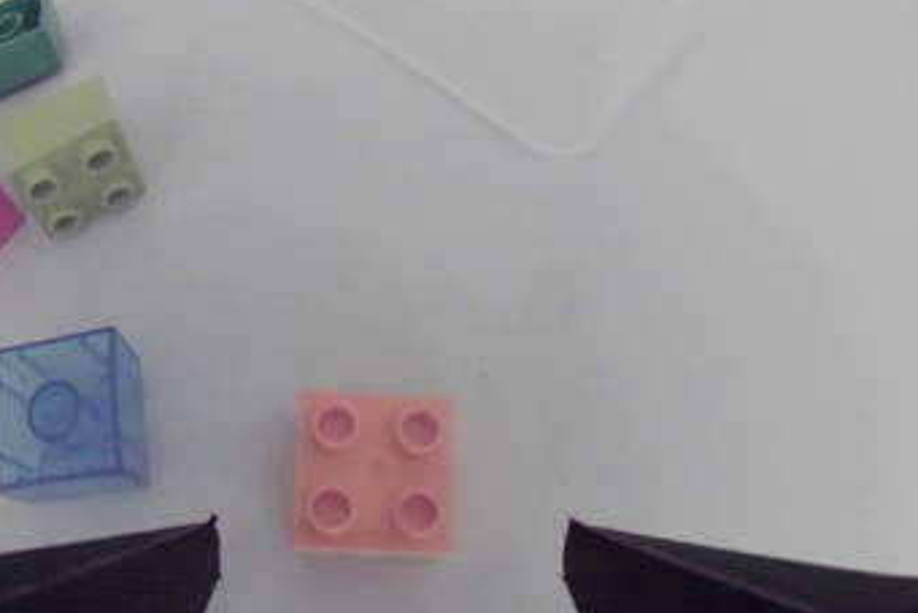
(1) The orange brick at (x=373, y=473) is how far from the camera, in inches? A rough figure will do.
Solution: 5 in.
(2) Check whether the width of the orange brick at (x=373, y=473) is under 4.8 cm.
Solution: Yes.
